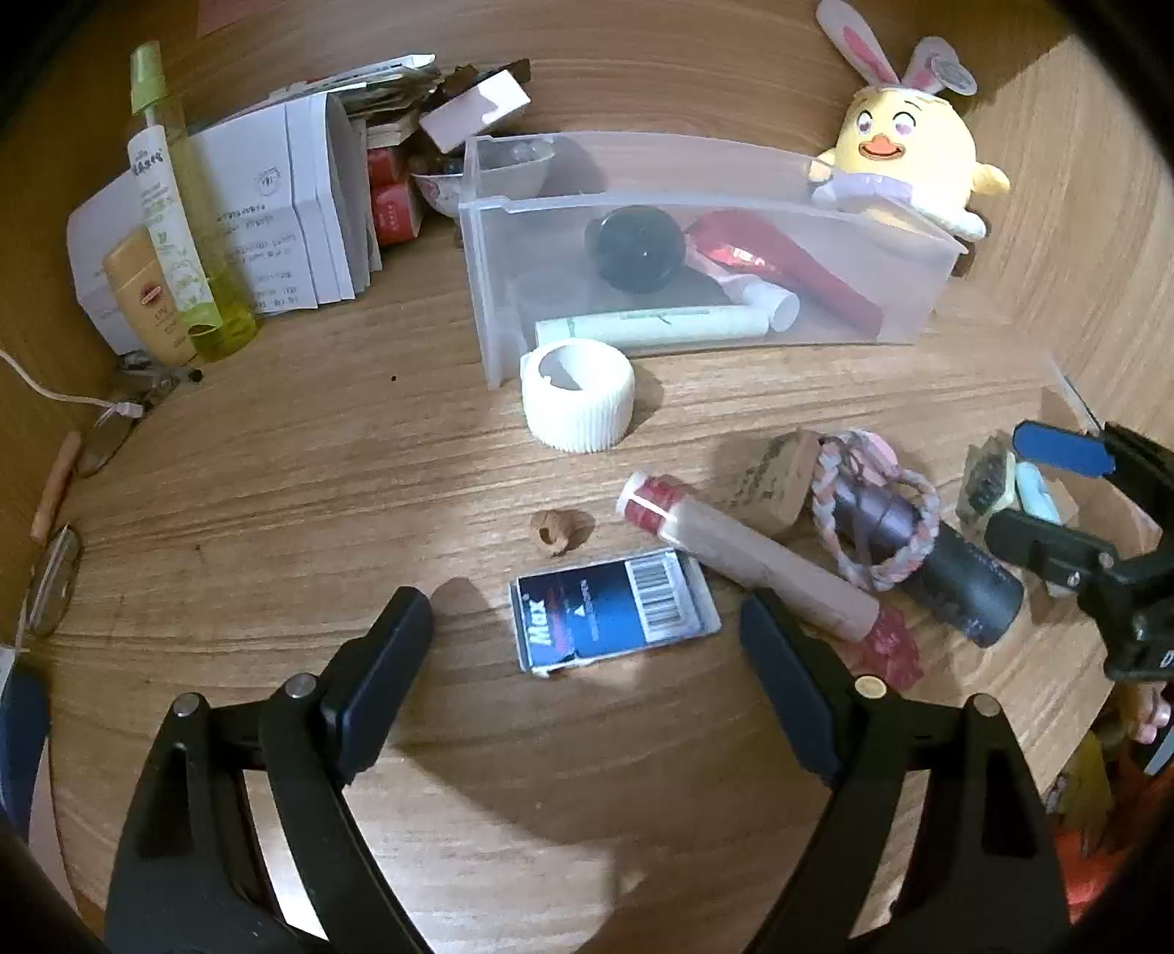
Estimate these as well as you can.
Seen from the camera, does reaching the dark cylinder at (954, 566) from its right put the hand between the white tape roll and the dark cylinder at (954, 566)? No.
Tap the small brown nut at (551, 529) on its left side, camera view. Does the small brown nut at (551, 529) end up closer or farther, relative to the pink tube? Closer.
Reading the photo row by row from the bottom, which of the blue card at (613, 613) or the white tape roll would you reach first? The blue card.
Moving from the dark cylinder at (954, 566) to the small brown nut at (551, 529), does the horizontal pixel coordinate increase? No.
